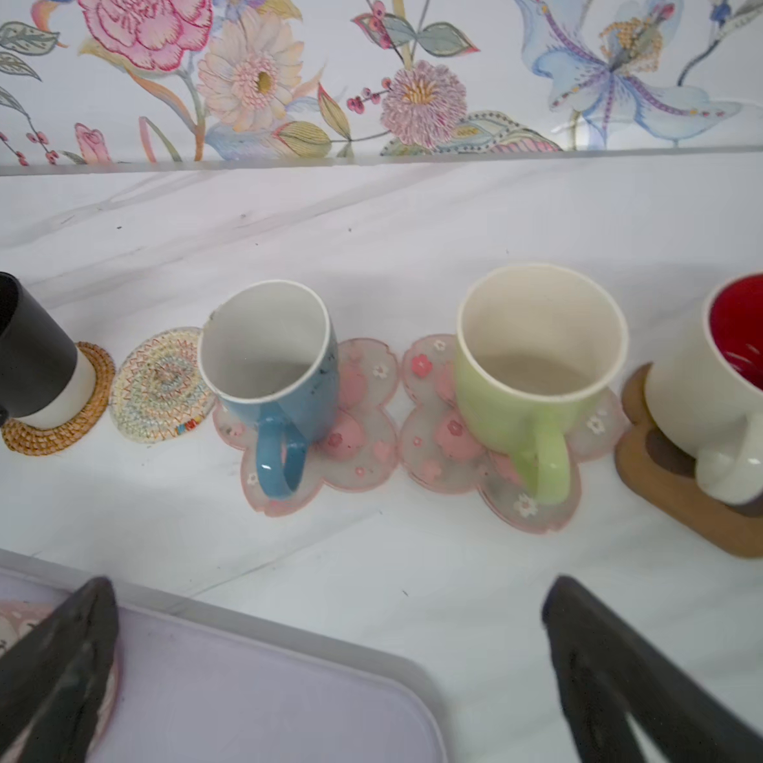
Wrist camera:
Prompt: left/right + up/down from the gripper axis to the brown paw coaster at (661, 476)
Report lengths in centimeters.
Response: right by 21.2; down by 9.8

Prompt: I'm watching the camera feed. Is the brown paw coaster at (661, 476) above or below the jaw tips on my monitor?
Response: above

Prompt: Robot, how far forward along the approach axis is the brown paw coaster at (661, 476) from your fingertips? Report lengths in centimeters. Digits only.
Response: 14.6

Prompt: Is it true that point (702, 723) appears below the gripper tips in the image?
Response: yes

